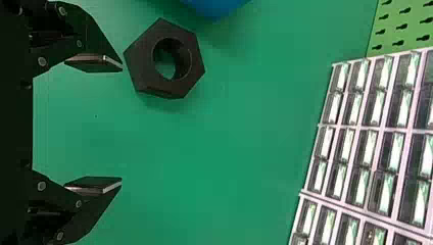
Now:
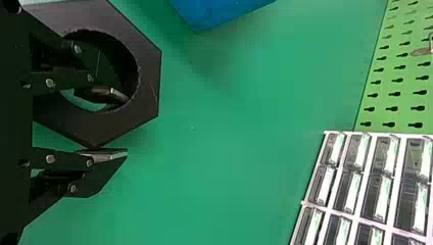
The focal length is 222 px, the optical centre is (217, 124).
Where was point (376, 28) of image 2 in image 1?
out of view
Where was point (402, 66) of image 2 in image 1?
out of view
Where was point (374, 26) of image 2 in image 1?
out of view
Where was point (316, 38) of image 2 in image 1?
out of view
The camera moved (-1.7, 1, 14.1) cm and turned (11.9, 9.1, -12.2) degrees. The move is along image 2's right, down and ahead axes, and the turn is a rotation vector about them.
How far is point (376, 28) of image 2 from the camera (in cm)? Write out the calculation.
Same point in image 1: out of view, so can't triangulate
Estimated depth: about 65.1 cm
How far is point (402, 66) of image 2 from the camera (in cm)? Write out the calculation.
Same point in image 1: out of view, so can't triangulate
Estimated depth: about 60.8 cm
